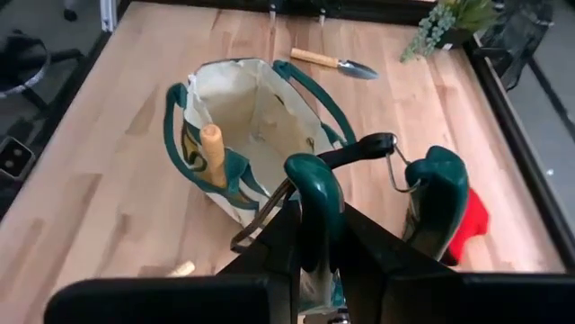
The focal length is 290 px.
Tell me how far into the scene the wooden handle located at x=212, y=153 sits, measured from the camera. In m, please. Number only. 0.243
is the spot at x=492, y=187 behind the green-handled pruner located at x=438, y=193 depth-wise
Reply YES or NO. YES.
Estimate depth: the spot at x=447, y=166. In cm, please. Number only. 9.2
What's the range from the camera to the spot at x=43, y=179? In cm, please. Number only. 39.4
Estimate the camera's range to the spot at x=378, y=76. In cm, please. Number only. 55.6
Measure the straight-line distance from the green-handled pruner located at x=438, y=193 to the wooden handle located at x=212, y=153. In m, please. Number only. 0.189
